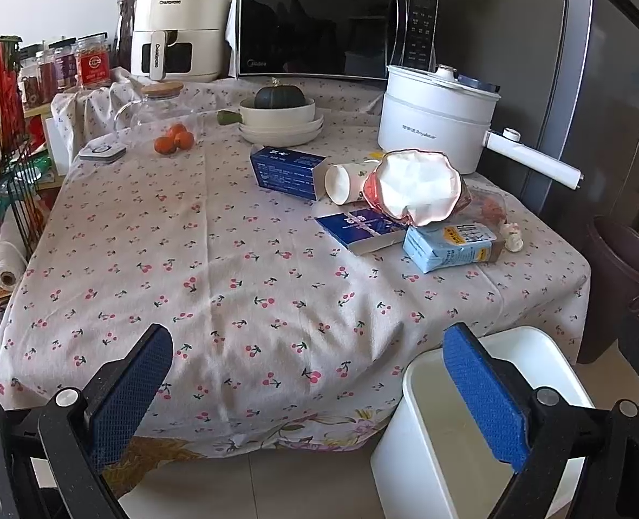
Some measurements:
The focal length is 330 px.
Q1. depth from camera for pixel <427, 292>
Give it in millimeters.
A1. 315 millimeters

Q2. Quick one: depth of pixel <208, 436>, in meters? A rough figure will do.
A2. 0.30 meters

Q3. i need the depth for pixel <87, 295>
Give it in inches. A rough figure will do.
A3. 11 inches

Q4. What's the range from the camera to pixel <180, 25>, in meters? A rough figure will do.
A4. 0.57 meters

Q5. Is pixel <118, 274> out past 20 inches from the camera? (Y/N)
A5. N

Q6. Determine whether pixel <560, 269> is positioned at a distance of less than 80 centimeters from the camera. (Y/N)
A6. Y

